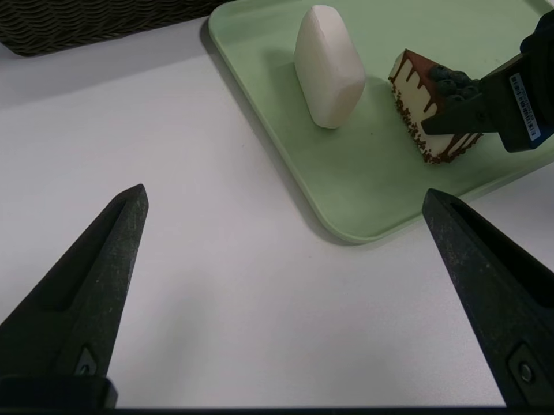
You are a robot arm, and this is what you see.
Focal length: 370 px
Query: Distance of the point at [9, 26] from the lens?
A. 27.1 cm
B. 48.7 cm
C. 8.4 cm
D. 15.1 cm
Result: A
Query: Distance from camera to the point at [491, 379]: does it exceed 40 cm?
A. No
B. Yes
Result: A
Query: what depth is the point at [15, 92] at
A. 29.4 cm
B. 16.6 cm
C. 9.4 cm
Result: A
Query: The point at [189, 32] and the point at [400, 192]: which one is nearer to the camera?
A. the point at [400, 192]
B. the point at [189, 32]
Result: A
